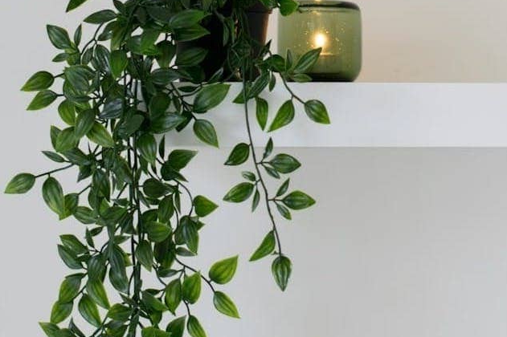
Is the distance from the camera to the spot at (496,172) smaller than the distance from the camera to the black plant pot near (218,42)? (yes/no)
no
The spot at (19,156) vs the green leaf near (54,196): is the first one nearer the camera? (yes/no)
no
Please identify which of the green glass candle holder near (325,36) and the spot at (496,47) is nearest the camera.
I'd say the green glass candle holder near (325,36).
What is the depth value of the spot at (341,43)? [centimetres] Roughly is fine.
It's roughly 131 centimetres from the lens.
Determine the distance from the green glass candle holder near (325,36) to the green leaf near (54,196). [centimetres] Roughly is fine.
They're about 34 centimetres apart.
